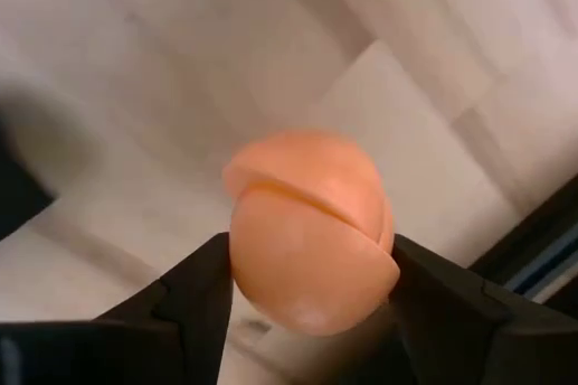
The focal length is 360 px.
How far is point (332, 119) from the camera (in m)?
0.141
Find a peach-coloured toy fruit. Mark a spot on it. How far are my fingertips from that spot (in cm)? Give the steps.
Where the fingertips would meet: pixel (316, 247), depth ≈ 10.9 cm
Peach-coloured toy fruit: pixel (310, 245), depth ≈ 8.0 cm
Forward = object depth - fingertip depth = 8.0 - 10.9 = -2.9 cm
Right of the fingertips ≈ -0.4 cm
Down from the fingertips ≈ -0.5 cm
Total distance = sqrt(forward^2 + right^2 + down^2) = sqrt((-2.9)^2 + (-0.4)^2 + (-0.5)^2) = 3.0 cm
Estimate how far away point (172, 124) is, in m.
0.133
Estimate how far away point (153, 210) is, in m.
0.143
